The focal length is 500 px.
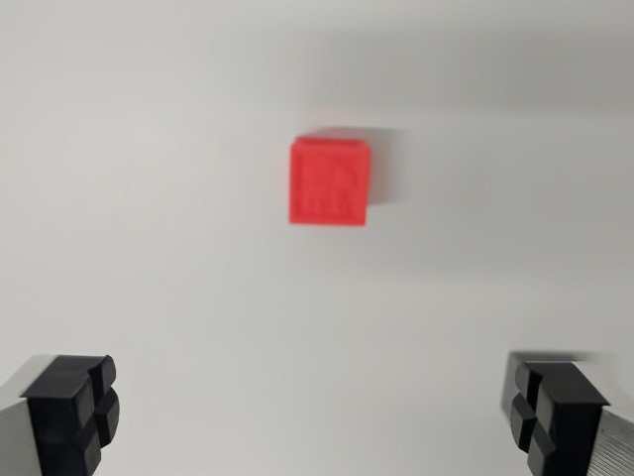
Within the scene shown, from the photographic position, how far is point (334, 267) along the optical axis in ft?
1.356

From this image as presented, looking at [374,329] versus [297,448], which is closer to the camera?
[374,329]

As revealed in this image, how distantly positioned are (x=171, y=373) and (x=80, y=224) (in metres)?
0.149

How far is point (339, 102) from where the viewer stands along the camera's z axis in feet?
1.235

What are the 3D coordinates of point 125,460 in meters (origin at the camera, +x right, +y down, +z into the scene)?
(-0.186, 0.206, 0.472)

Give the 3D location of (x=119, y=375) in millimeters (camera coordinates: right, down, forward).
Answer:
(-182, 120, 447)

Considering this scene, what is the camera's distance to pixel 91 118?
383mm

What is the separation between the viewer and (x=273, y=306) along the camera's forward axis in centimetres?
42.4

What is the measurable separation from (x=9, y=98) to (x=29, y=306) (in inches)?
6.72

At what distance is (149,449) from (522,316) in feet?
1.167

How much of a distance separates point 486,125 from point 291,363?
0.253 m

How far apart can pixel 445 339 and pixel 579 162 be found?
17.6 cm

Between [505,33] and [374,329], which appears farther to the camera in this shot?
[374,329]

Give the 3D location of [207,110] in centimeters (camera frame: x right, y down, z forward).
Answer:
(-8.8, -9.7, 38.0)

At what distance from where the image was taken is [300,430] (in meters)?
0.459

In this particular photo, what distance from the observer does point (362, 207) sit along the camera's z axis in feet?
1.141

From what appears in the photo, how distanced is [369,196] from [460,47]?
12.6cm

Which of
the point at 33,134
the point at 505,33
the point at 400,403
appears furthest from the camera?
the point at 400,403

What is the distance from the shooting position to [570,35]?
1.182ft

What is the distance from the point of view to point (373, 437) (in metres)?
0.459

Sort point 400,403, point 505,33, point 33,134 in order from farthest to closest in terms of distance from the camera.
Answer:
point 400,403, point 33,134, point 505,33

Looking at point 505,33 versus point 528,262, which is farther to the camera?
point 528,262

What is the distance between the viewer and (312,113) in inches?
14.92
